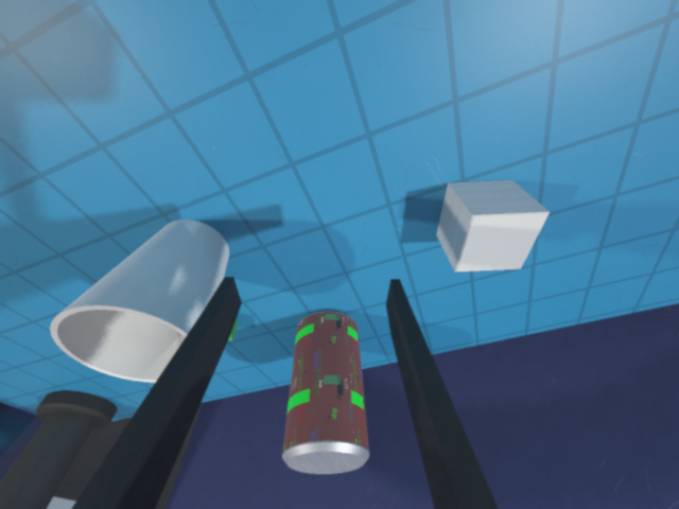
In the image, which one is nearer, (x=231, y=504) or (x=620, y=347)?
(x=620, y=347)

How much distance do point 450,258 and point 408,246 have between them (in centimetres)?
4.2

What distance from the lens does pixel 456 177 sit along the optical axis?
19.5 cm

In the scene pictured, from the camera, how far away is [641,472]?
388 mm

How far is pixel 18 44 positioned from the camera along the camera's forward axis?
0.143 metres

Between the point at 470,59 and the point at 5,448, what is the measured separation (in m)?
0.777

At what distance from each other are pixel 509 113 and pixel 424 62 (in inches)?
2.49

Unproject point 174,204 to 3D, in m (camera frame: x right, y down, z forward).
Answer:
(-0.121, -0.037, 0.203)

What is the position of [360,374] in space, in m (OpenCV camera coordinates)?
(0.018, 0.108, 0.247)

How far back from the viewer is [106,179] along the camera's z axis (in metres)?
0.190

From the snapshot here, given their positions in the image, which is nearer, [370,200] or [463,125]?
[463,125]

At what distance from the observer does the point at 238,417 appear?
671mm

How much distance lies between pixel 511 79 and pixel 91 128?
251 millimetres

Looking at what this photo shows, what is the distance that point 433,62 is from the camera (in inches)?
5.97

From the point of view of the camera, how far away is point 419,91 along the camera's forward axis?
161 millimetres

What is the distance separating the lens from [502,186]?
19.0 cm

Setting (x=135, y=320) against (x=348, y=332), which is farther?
(x=348, y=332)
